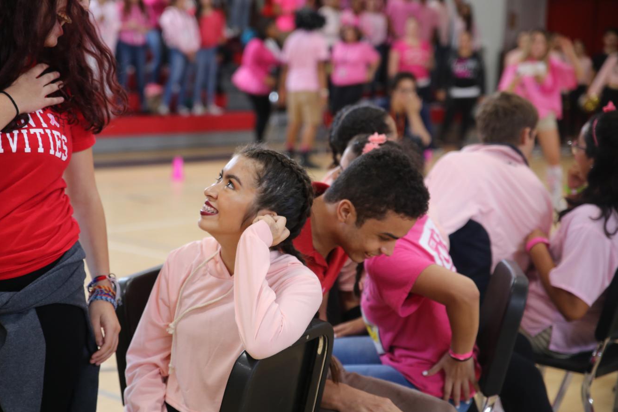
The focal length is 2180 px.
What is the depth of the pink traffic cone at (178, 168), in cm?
1509.5
